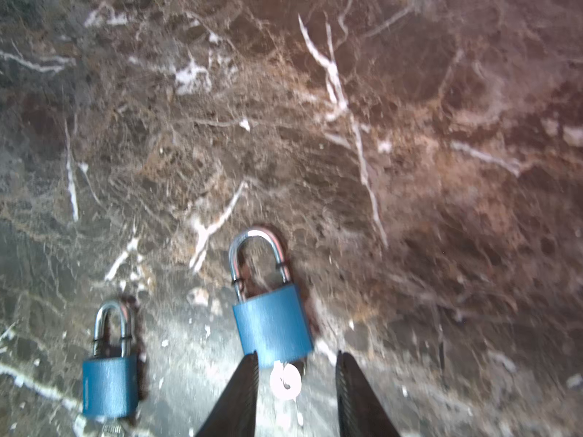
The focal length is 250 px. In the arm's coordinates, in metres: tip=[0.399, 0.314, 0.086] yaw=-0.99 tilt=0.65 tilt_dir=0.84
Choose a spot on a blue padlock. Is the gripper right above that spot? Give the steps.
Blue padlock: at (269, 316)
Spot straight below the gripper: (309, 330)
Offset right in the picture: about -0.024 m
Offset up in the picture: about 0.007 m
Picture right, in the arm's axes = (cos(yaw), sin(yaw)) = (cos(-0.99), sin(-0.99)) = (0.549, -0.836)
Picture up, in the arm's axes = (-sin(yaw), cos(yaw)) = (0.836, 0.549)
Move = offset right * picture right + offset up * picture up = -0.024 * (0.549, -0.836) + 0.007 * (0.836, 0.549) = (-0.007, 0.024) m
Goal = tip + move = (0.399, 0.314) + (-0.007, 0.024) = (0.392, 0.338) m
Length of the move = sqrt((-0.007)^2 + 0.024^2) = 0.025 m
Lined up (within 0.02 m)? 0.025 >= 0.02, so no
